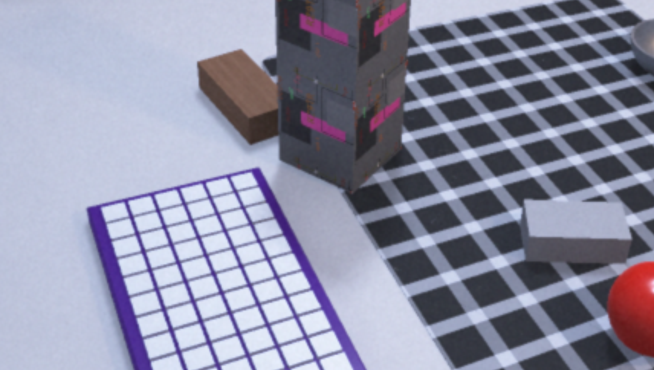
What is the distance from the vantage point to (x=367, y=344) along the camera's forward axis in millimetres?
658

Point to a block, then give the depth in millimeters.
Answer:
(575, 231), 702 millimeters

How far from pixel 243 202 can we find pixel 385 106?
0.130 metres

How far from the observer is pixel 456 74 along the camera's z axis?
0.901 meters

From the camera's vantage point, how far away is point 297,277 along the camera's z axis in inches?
26.83

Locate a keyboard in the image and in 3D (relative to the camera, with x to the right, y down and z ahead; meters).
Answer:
[240,340], at (-0.054, 0.098, 0.644)

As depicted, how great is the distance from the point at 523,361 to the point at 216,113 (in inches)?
13.85

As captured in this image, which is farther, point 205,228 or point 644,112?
point 644,112

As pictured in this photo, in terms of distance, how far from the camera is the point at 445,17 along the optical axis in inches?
38.64

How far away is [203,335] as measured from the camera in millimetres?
647

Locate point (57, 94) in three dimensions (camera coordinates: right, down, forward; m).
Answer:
(-0.229, -0.079, 0.873)

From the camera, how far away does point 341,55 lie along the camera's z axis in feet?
2.287

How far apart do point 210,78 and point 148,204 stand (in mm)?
155

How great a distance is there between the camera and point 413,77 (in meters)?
0.896

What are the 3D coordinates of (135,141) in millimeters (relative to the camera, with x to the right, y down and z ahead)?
(-154, -36, 823)

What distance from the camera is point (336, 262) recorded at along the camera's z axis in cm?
71.7

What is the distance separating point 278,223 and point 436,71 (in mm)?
260
